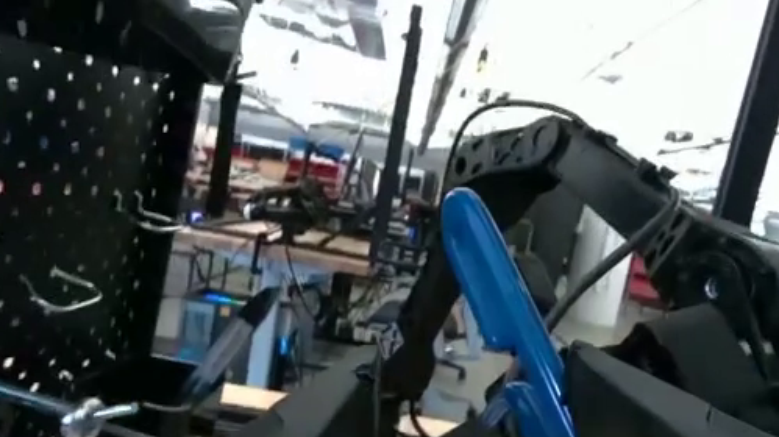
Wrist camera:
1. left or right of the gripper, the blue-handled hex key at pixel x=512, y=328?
I'm going with right.
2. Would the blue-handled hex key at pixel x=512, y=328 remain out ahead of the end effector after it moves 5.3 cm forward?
no
